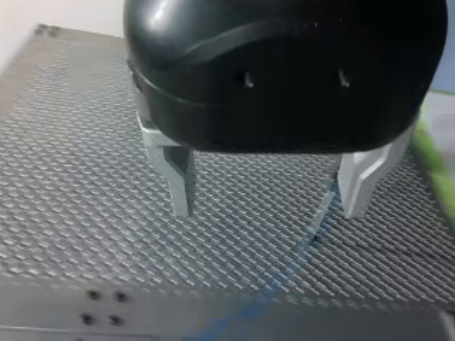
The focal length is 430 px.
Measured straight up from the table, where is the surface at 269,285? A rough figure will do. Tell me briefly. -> Measured up from the table, the surface at 269,285 is at 0 centimeters.
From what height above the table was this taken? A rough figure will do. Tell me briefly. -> The camera is 44 centimeters above the table.
